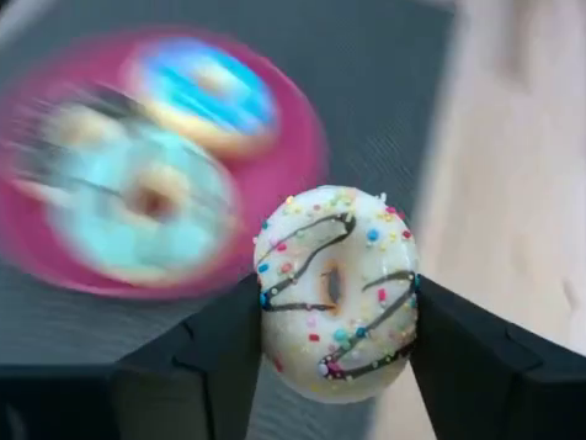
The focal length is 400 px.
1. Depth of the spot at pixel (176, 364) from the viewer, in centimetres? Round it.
Depth: 6 cm.
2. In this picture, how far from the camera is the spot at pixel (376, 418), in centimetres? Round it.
I'd say 19 cm.
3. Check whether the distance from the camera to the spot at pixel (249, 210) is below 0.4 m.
Yes
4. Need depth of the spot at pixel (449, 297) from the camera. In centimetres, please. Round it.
Roughly 9 cm.
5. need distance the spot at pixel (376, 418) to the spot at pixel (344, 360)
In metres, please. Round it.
About 0.13 m.
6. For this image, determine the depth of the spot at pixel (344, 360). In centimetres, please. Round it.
I'd estimate 9 cm.
